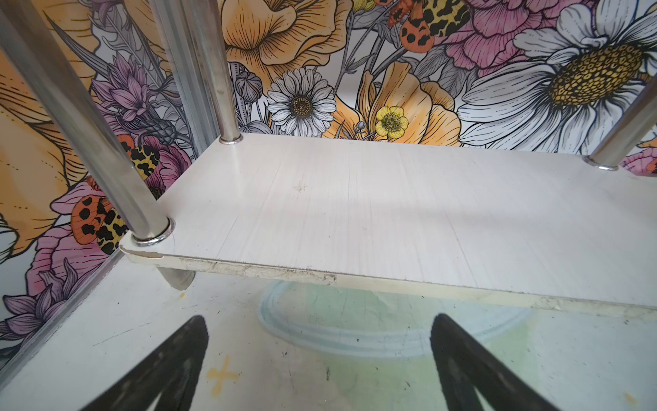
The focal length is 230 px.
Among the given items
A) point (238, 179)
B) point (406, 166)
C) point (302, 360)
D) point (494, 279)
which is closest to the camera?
point (494, 279)

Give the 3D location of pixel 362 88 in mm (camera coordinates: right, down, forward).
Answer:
(74, -178, 401)

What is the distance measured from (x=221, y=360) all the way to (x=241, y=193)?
13.1 cm

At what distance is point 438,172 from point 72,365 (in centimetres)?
36.4

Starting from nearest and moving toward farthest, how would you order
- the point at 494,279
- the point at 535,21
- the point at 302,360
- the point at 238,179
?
1. the point at 494,279
2. the point at 302,360
3. the point at 238,179
4. the point at 535,21

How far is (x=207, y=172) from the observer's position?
0.829 ft

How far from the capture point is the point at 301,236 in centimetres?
18.6

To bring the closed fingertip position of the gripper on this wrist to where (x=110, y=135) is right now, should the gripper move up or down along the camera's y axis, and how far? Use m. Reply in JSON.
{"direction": "up", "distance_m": 0.087}

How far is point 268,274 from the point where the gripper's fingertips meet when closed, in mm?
84

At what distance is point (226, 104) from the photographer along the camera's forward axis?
27.6cm

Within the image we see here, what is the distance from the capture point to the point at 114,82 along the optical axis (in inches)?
11.43

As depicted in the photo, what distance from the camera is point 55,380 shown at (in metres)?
0.170

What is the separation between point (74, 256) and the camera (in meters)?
0.264

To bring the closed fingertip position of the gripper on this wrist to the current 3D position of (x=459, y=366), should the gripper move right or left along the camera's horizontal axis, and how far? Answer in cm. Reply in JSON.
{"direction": "right", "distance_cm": 4.9}

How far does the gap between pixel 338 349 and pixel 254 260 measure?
97mm

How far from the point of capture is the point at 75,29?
24.6 cm

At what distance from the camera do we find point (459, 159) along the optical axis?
0.919 ft

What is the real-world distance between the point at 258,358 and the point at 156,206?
0.137 m

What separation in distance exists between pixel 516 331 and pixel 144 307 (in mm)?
330

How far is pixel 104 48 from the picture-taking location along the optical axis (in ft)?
0.903

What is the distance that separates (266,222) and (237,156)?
11.7cm

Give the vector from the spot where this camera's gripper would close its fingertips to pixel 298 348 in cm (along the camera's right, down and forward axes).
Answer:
(-1.6, 6.3, 9.2)

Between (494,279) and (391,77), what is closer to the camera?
(494,279)

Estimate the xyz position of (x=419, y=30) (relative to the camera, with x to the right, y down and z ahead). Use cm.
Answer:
(14.8, -23.2, 34.2)

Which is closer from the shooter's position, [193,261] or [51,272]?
[193,261]

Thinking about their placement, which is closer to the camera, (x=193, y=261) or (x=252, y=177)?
(x=193, y=261)

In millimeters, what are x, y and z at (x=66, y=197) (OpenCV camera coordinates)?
(-276, 0, 250)
